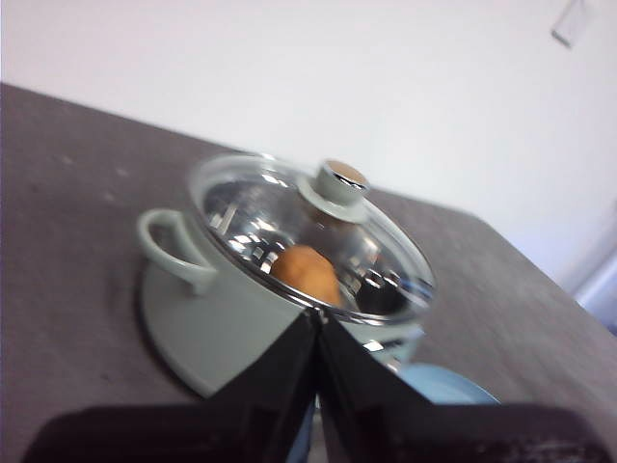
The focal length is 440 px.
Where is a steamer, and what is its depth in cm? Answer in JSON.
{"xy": [242, 310], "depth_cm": 29.4}
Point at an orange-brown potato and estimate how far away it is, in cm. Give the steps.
Location: (307, 274)
Edges: (278, 256), (339, 286)
Size in the image = sqrt((339 - 278)^2 + (286 - 256)^2) = 68 px
Real size ≈ 6.1 cm
Distance = focal length * real size / size in the image = 440 * 6.1 / 68 = 39.5 cm
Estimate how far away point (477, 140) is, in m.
1.081
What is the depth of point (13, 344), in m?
0.321
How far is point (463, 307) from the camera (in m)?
0.710
